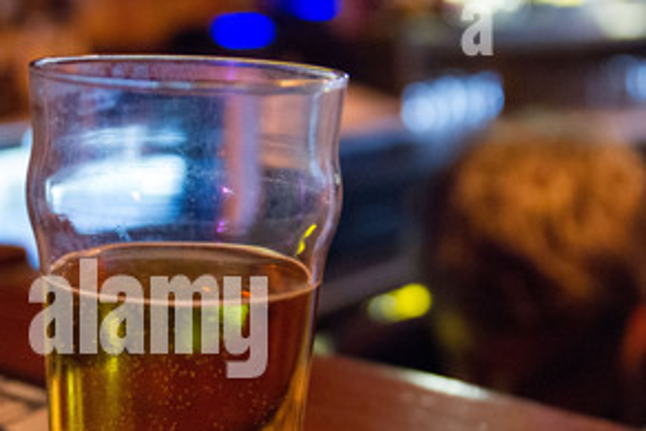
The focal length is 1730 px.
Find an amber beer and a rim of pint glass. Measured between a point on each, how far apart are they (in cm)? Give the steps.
Amber beer: at (180, 425), depth ≈ 47.0 cm
Rim of pint glass: at (189, 85), depth ≈ 45.6 cm
Gap across the image ≈ 9.0 cm
Depth gap = 47.0 - 45.6 = 1.4 cm
Total distance = √(gap across the image² + depth gap²) = √(9.0² + 1.4²) = 9.1 cm
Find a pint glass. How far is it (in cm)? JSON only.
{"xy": [178, 317], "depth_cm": 46.6}
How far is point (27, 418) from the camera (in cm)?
62.9
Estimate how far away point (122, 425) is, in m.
0.471
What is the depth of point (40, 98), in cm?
48.3
